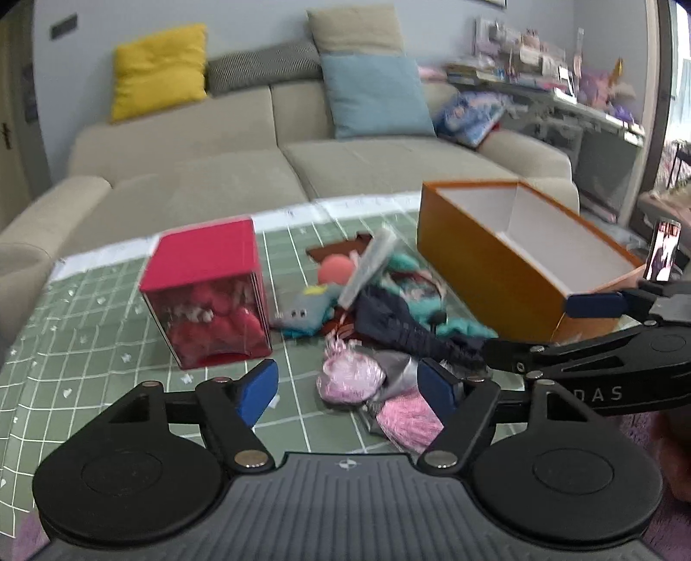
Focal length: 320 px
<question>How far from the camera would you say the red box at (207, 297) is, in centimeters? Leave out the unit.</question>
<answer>29.4</answer>
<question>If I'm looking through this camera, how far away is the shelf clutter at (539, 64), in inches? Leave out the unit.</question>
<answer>50.0</answer>
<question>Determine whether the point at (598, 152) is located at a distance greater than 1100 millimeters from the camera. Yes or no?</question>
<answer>yes</answer>
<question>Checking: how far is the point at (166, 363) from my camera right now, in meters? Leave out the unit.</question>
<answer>0.335</answer>
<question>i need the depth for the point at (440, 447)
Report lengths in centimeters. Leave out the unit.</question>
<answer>6.3</answer>
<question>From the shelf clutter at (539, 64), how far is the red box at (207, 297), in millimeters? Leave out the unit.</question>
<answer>2043</answer>
